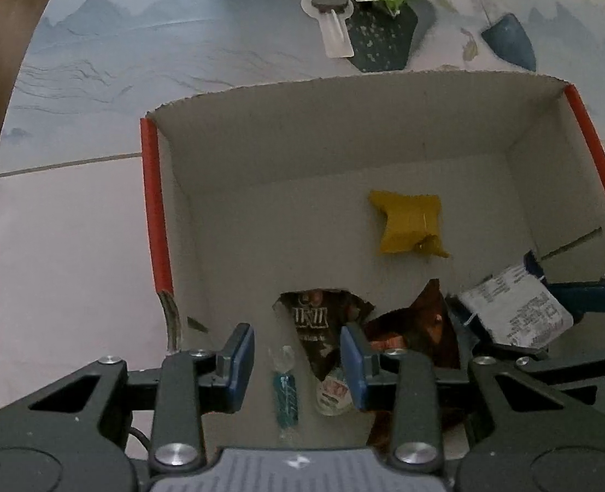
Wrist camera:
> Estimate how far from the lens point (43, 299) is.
268 mm
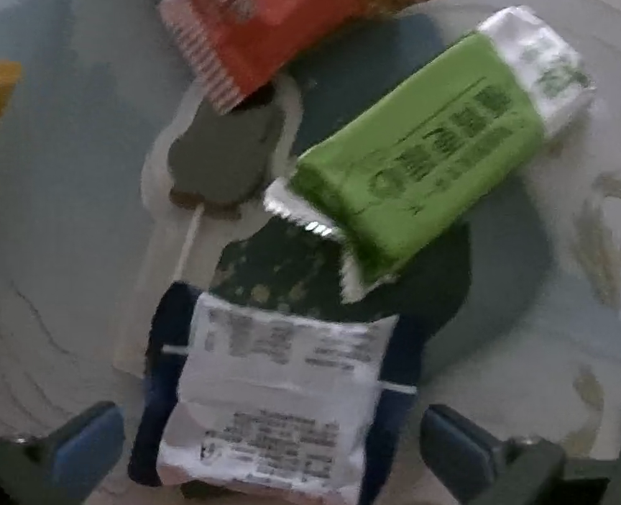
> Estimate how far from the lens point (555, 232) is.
171 mm
